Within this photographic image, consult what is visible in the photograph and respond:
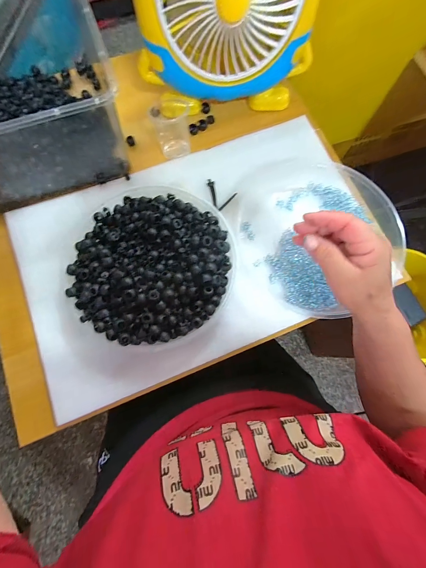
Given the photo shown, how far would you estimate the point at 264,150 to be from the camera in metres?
0.432

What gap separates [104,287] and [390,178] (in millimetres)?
1069

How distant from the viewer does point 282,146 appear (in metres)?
0.431

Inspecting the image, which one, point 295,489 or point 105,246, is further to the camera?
point 105,246

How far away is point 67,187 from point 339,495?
1.631 ft

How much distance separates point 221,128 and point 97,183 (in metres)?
0.286

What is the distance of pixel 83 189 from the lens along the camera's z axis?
40.0 cm

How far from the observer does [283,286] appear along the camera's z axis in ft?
1.178

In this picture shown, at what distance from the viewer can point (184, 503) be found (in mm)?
187

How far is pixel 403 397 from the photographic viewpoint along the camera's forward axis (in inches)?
10.73

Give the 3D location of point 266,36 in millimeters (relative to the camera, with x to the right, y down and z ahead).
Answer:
(77, -352, 357)

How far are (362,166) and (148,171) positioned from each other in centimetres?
88.1

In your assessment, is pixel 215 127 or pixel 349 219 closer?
pixel 349 219

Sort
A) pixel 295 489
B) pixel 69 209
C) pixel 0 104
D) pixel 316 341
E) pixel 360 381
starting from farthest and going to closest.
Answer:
pixel 316 341 → pixel 0 104 → pixel 69 209 → pixel 360 381 → pixel 295 489

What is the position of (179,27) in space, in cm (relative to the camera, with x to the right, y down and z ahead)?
(-4.6, -35.4, 34.7)

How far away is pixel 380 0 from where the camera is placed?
0.540 m

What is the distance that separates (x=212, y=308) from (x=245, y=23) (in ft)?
1.253

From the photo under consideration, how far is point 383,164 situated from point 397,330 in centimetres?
92.7

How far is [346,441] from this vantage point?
22.5 cm

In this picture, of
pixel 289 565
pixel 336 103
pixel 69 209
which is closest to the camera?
pixel 289 565

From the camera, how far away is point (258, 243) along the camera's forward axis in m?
0.376

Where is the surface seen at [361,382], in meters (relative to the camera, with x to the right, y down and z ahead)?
(0.188, 0.124, 0.316)

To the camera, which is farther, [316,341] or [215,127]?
[316,341]
